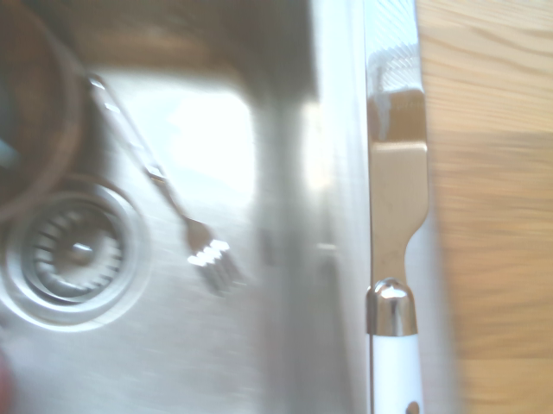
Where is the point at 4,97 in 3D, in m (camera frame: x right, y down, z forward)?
(-0.207, -0.080, 0.403)

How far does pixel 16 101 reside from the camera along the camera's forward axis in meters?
0.408

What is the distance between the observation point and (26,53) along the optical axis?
39.9cm

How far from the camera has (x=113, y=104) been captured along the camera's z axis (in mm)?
407

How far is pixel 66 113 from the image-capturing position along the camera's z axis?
1.323 feet

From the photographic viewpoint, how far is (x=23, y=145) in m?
0.403

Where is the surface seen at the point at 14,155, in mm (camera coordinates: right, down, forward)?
(-199, -35, 399)

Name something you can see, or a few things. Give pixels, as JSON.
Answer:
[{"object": "drain", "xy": [73, 254]}, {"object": "sink floor", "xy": [259, 345]}, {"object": "fork", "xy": [194, 233]}, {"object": "knife", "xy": [394, 216]}]

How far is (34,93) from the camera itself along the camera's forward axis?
40.6cm

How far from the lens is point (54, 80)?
1.317ft

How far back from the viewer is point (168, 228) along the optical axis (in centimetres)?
39.9
